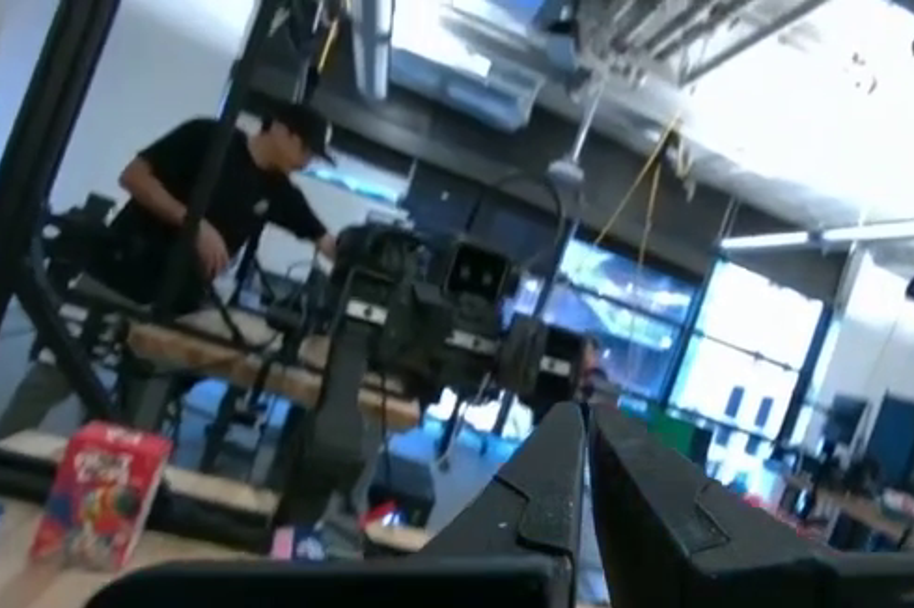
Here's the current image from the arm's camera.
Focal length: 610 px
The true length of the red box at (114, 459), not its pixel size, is 12.7 cm.
